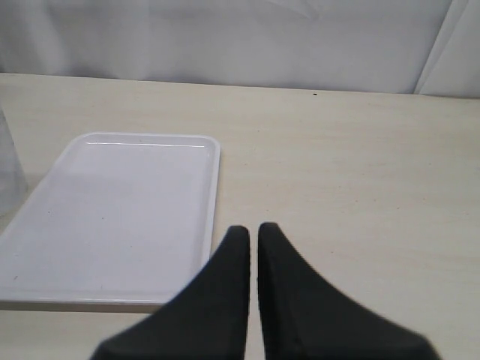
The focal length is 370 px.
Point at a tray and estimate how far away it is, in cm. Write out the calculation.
Position in the image: (114, 228)
Edge pixels: (15, 216), (212, 221)
Size in pixels = √((212 - 15)² + (221 - 216)²) = 197 px
Physical size ≈ 20.7 cm
Depth = focal length × physical size / size in pixels = 370 × 20.7 / 197 = 38.9 cm
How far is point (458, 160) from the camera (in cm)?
50.6
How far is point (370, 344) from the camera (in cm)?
5.2
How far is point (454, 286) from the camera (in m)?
0.34
